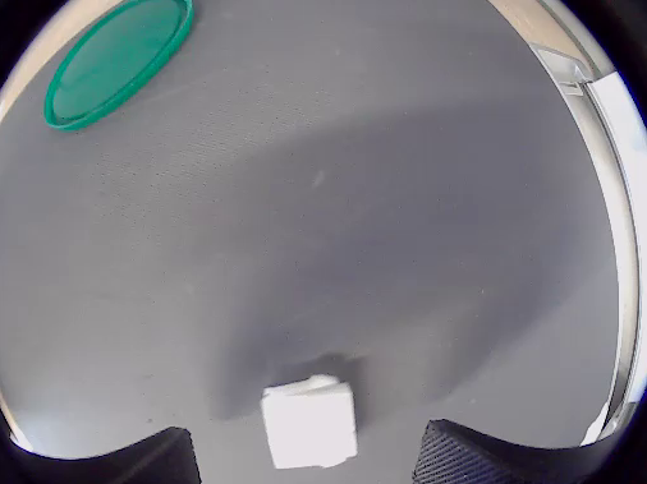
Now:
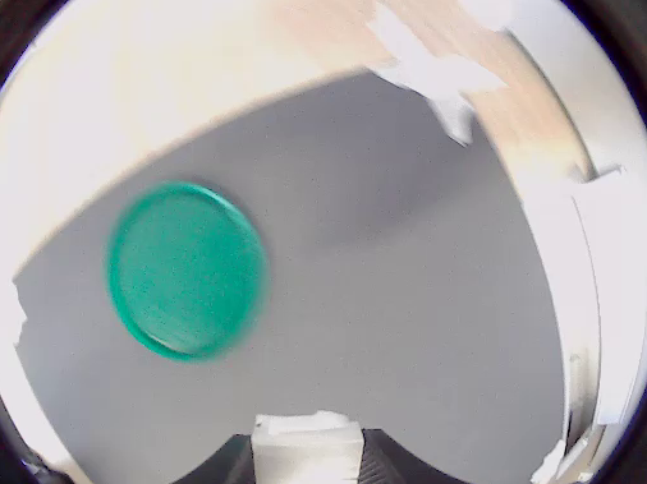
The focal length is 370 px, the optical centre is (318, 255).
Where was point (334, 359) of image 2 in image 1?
[264, 115]
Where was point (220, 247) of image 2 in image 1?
[164, 19]
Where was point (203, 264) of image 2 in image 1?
[142, 35]
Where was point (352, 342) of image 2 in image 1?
[296, 95]
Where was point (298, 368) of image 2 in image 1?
[207, 127]
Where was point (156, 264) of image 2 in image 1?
[102, 51]
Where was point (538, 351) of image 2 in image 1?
[593, 222]
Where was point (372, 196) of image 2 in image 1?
out of view
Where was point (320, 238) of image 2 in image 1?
[273, 3]
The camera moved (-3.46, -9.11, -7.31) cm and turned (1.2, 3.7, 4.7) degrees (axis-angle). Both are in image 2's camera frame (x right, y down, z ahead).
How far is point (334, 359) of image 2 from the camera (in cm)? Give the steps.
Match in image 1: (264, 115)
Lens distortion: too large to triangulate
Depth ≈ 17.6 cm
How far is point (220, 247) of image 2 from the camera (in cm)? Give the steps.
Match in image 1: (164, 19)
Lens distortion: too large to triangulate
Depth ≈ 17.1 cm
